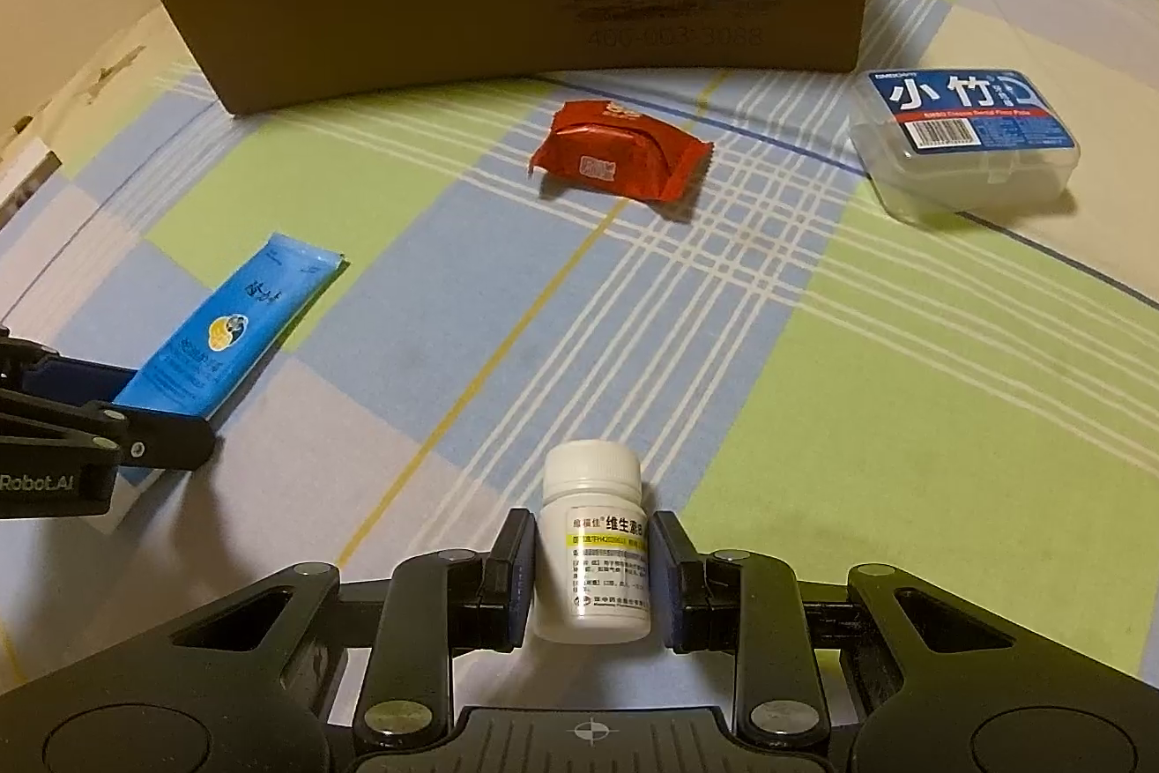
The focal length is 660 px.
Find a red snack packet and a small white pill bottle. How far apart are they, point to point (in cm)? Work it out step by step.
Red snack packet: pixel (618, 152), depth ≈ 23.5 cm
Small white pill bottle: pixel (592, 553), depth ≈ 12.9 cm
Gap in the image plane ≈ 11.7 cm
Depth gap = 23.5 - 12.9 = 10.6 cm
Total distance = √(gap in the image plane² + depth gap²) = √(11.7² + 10.6²) = 15.8 cm
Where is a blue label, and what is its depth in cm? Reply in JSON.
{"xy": [962, 137], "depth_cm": 19.8}
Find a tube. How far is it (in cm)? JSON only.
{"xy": [239, 323], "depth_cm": 22.7}
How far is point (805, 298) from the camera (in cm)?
21.1
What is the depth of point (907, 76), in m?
0.217
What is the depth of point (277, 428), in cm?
20.9
